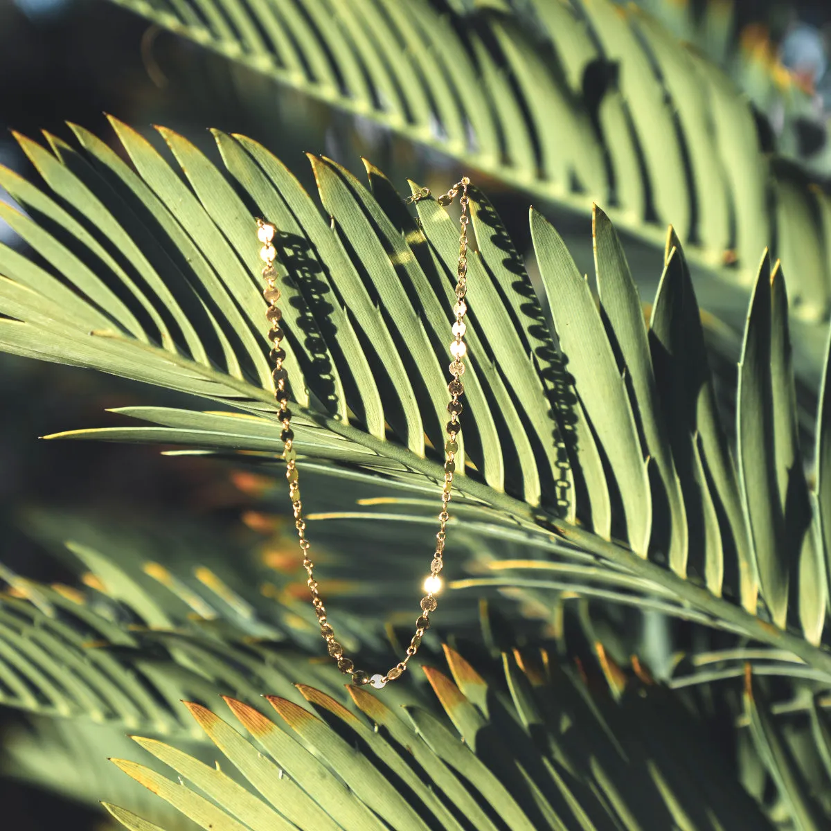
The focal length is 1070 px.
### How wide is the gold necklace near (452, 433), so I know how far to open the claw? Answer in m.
0.06 metres

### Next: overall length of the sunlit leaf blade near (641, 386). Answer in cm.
13 centimetres

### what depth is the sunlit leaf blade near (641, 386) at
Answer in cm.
38 centimetres

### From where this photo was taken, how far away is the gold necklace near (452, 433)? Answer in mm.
373 millimetres

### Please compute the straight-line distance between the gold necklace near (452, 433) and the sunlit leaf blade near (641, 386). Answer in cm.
7 centimetres

